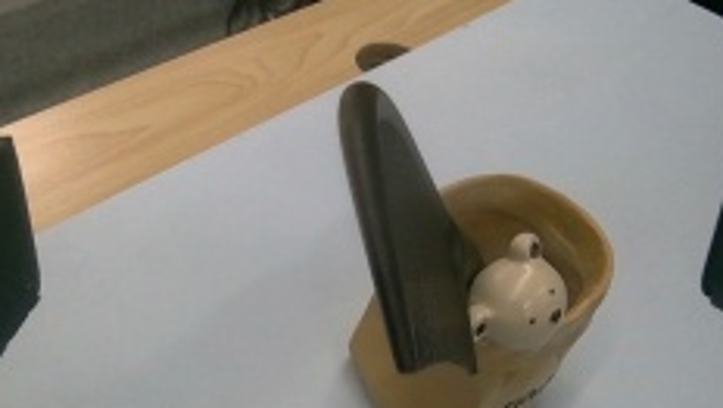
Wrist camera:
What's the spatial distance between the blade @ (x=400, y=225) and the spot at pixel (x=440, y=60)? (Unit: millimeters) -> around 351 millimeters
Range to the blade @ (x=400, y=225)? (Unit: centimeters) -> around 11.4 centimeters
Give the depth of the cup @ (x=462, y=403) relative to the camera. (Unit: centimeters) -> around 23.2 centimeters
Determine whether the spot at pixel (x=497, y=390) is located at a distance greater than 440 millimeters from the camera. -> no
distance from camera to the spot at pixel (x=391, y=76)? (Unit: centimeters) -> around 42.7 centimeters
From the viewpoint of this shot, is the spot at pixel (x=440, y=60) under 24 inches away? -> yes
